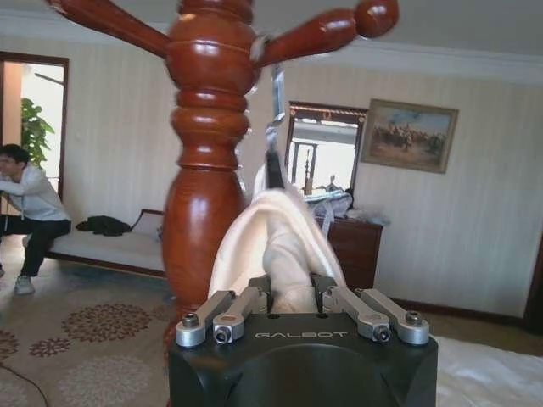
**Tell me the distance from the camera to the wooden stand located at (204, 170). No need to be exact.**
0.3 m

